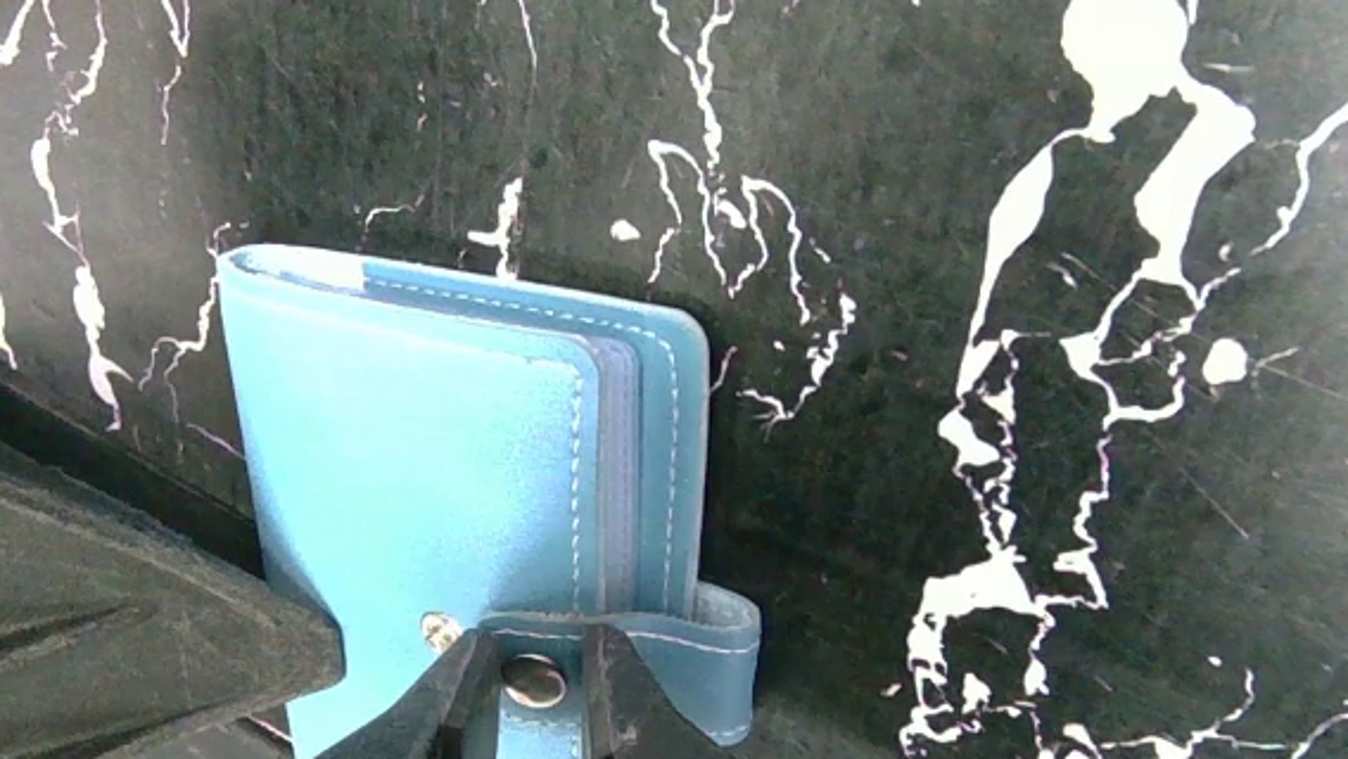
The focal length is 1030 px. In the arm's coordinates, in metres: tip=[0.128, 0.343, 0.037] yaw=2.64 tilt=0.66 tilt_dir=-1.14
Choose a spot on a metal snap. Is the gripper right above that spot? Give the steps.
Metal snap: at (532, 679)
Spot straight below the gripper: (542, 643)
Offset right in the picture: about -0.002 m
Offset up in the picture: about -0.007 m
Picture right, in the arm's axes = (cos(yaw), sin(yaw)) = (cos(2.64), sin(2.64)) = (-0.877, 0.481)
Picture up, in the arm's axes = (-sin(yaw), cos(yaw)) = (-0.481, -0.877)
Move = offset right * picture right + offset up * picture up = -0.002 * (-0.877, 0.481) + (-0.007) * (-0.481, -0.877) = (0.005, 0.005) m
Target = tip + move = (0.128, 0.343) + (0.005, 0.005) = (0.133, 0.348) m
Length of the move = sqrt(0.005^2 + 0.005^2) = 0.007 m
Lined up (within 0.02 m)? 0.007 < 0.02, so yes
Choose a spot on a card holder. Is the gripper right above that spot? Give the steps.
Card holder: at (471, 411)
Spot straight below the gripper: (542, 643)
Offset right in the picture: about -0.012 m
Offset up in the picture: about 0.034 m
Picture right, in the arm's axes = (cos(yaw), sin(yaw)) = (cos(2.64), sin(2.64)) = (-0.877, 0.481)
Picture up, in the arm's axes = (-sin(yaw), cos(yaw)) = (-0.481, -0.877)
Move = offset right * picture right + offset up * picture up = -0.012 * (-0.877, 0.481) + 0.034 * (-0.481, -0.877) = (-0.006, -0.036) m
Target = tip + move = (0.128, 0.343) + (-0.006, -0.036) = (0.122, 0.307) m
Length of the move = sqrt((-0.006)^2 + (-0.036)^2) = 0.036 m
Lined up (within 0.02 m)? 0.036 >= 0.02, so no
